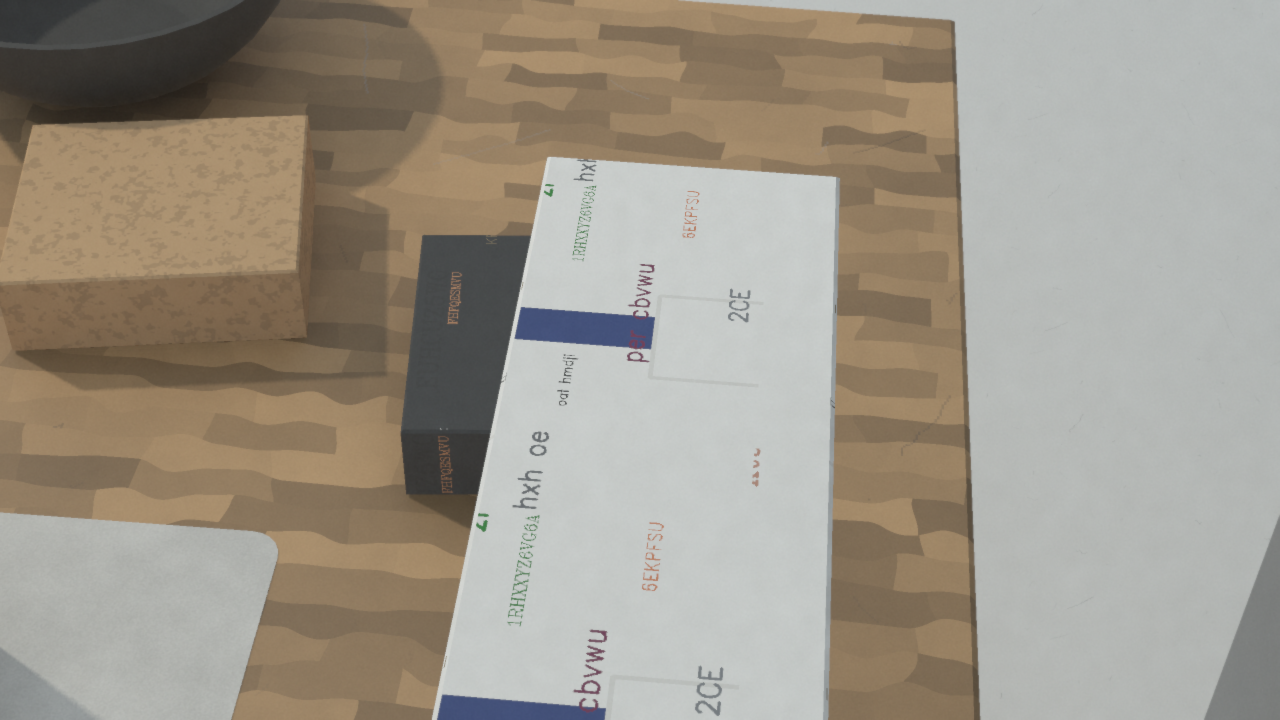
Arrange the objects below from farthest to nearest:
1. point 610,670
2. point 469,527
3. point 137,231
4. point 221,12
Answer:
point 221,12
point 137,231
point 469,527
point 610,670

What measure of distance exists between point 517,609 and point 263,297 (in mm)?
334

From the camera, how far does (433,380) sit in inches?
22.23

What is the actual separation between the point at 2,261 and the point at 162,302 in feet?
0.17

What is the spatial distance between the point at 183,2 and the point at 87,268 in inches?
7.49

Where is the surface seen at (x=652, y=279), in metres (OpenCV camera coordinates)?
(0.002, -0.015, 0.346)

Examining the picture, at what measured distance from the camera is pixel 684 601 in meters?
0.29

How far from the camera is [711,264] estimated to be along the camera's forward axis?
13.77 inches

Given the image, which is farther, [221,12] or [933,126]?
[933,126]

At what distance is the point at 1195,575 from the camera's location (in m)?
1.61

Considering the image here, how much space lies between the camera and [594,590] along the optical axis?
293 mm

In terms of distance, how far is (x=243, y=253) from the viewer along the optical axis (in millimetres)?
602

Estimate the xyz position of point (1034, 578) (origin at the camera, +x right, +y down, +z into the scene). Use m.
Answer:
(0.331, 0.183, 1.605)

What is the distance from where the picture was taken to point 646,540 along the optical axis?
11.84 inches

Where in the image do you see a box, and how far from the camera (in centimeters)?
(160,233), 60.9 centimeters

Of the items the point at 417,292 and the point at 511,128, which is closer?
the point at 417,292

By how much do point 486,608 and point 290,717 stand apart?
23.7 cm

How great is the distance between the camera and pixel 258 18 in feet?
2.25
